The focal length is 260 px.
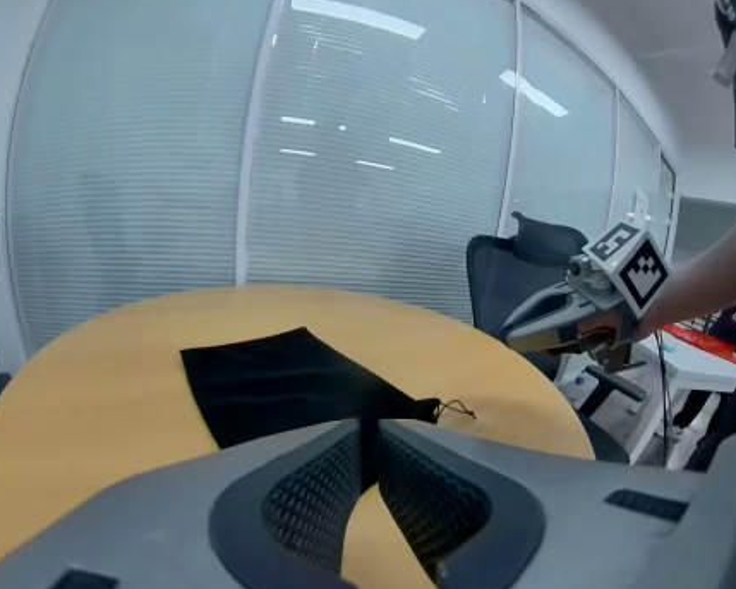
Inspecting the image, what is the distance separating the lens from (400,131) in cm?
87.4

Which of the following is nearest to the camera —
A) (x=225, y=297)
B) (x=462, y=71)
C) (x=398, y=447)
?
(x=398, y=447)

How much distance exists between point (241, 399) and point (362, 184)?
81.2 centimetres

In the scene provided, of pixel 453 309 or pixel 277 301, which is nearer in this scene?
pixel 277 301

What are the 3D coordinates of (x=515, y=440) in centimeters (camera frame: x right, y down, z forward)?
(19.0, 18.7, 28.1)

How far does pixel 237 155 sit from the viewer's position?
746mm

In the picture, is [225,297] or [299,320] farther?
[225,297]

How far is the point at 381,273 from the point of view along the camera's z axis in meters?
1.017

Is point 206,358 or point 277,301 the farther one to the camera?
point 277,301

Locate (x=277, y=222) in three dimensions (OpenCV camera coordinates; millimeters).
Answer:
(-314, -250, 848)

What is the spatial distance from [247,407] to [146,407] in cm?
13.0

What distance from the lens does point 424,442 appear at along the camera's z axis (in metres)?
0.086

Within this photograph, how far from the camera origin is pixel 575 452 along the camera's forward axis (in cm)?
25.1

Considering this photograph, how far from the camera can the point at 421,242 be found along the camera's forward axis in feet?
3.373

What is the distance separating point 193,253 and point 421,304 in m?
0.917

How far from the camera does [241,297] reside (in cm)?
69.9

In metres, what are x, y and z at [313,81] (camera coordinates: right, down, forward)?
(-0.188, -0.738, 0.737)

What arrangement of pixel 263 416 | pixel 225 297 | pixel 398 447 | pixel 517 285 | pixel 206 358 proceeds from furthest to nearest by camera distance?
1. pixel 517 285
2. pixel 225 297
3. pixel 206 358
4. pixel 263 416
5. pixel 398 447

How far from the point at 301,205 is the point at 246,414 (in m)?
0.741

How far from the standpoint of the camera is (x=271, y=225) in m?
0.846

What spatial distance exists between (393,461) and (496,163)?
1274 millimetres

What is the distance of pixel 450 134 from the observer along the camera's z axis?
0.929m

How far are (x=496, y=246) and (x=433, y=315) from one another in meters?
0.317
